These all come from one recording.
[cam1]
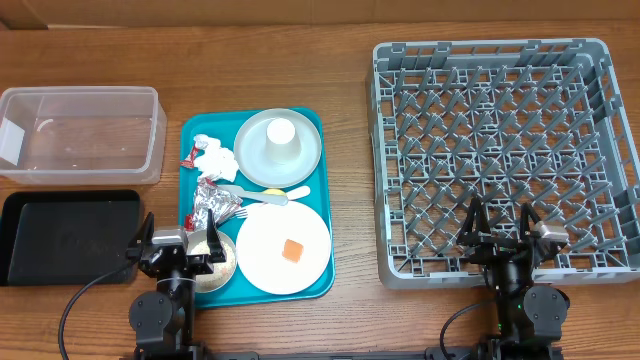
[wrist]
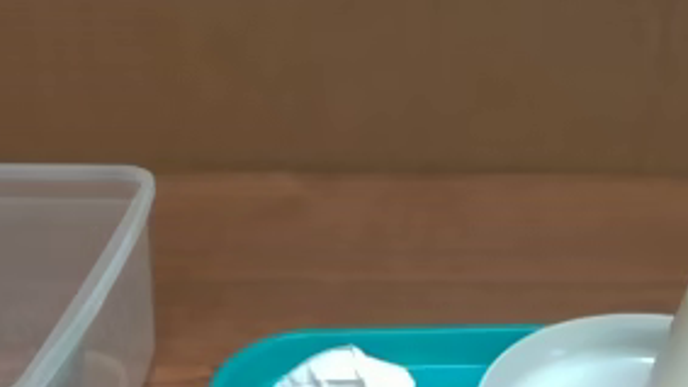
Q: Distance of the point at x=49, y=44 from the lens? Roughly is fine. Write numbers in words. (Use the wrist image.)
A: sixty centimetres
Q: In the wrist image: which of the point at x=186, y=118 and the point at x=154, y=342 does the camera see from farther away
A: the point at x=186, y=118
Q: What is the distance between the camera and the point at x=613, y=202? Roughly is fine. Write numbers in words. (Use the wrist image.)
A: fifty-seven centimetres
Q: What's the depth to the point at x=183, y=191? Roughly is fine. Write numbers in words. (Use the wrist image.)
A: fifty-nine centimetres
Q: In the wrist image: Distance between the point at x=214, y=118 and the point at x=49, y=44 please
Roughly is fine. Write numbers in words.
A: thirteen centimetres
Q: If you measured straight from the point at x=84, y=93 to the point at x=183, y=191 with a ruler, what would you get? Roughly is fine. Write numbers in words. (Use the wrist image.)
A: eleven centimetres
